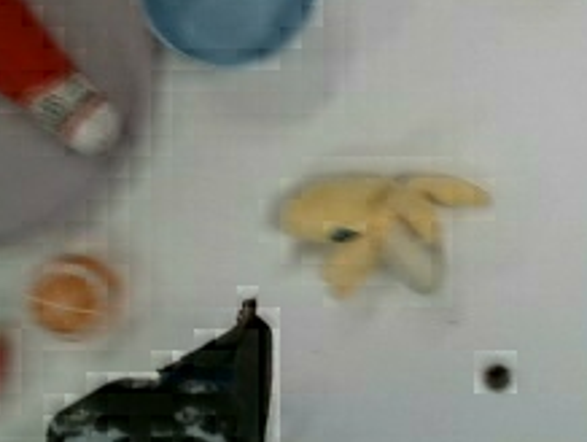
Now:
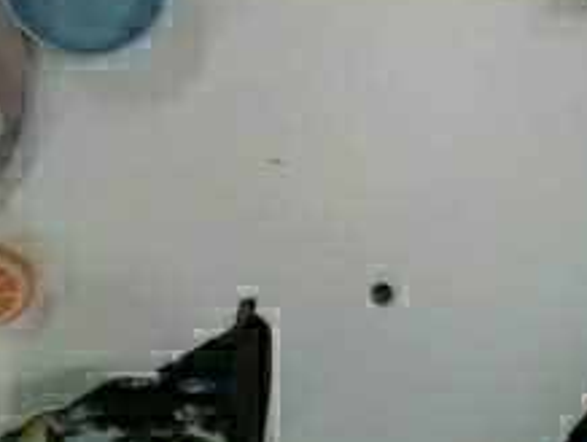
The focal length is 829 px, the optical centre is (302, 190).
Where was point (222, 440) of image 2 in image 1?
on the gripper
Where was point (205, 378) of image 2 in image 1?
on the gripper
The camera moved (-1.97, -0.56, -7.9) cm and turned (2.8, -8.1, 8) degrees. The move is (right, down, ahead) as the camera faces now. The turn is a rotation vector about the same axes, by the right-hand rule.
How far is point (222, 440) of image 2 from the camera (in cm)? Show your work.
In image 1: it moves with the camera, so can't triangulate
Depth ≈ 10.8 cm
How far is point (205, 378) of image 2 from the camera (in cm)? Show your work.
In image 1: it moves with the camera, so can't triangulate
Depth ≈ 12.6 cm
